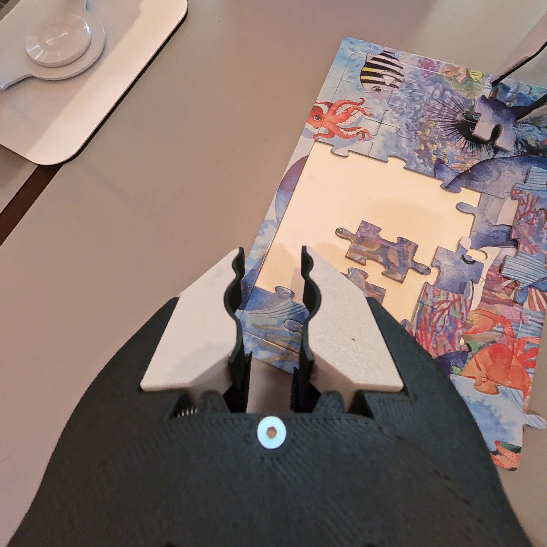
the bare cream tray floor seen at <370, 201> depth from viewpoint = 188 mm.
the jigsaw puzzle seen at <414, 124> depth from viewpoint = 198 mm.
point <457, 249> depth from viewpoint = 177 mm.
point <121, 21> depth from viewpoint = 230 mm.
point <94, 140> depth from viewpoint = 208 mm.
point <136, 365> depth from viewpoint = 67 mm.
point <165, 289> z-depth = 179 mm.
